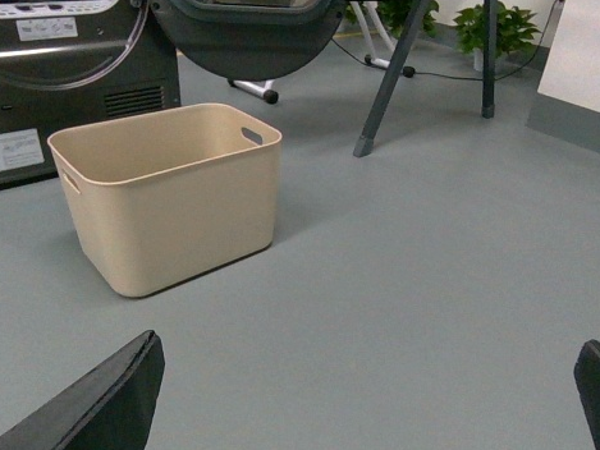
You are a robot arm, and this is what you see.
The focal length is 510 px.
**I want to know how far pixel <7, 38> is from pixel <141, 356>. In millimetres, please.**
~1308 mm

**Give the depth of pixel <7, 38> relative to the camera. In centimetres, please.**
~116.3 cm

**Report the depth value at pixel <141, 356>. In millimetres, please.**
~90 mm

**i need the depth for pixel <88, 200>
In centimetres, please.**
~84.8 cm

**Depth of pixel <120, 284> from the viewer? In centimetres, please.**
~91.5 cm

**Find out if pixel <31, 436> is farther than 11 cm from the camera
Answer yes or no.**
no

